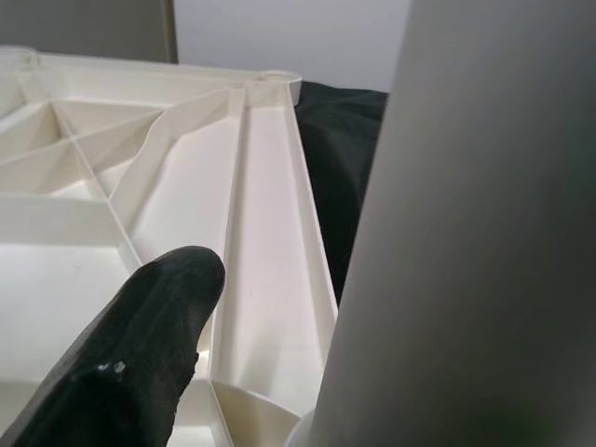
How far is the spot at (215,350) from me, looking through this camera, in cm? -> Roughly 13.7 centimetres from the viewpoint.
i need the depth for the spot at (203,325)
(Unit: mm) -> Depth: 81 millimetres.
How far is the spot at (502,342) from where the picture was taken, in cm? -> It's roughly 4.2 centimetres from the lens.
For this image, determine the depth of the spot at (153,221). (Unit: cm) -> Looks like 21.5 centimetres.
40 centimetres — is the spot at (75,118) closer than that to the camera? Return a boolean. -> true
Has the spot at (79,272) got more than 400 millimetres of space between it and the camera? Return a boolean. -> false
